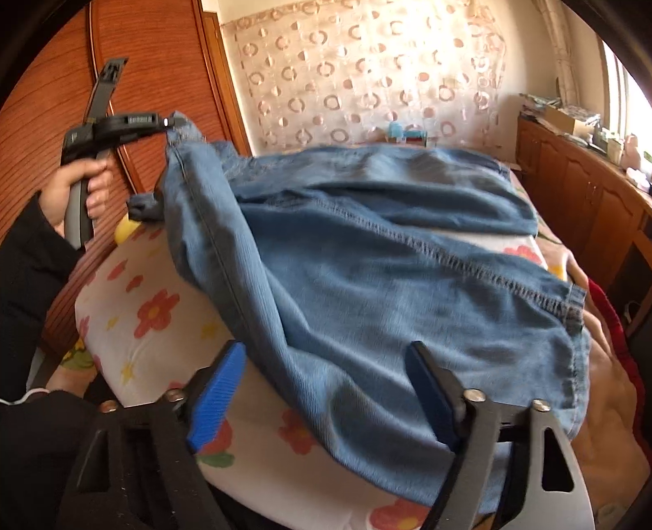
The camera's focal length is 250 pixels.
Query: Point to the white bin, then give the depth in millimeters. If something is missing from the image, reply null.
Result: null
Query: In terms of distance from the camera, does the point at x=405, y=203 exceed the point at x=468, y=298? Write 1 for yes and 0 for no.
Result: 1
Query: Camera-wise, the point at x=452, y=76 or the jeans at pixel x=368, y=285, which is closer? If something is missing from the image, reply null.
Result: It's the jeans at pixel x=368, y=285.
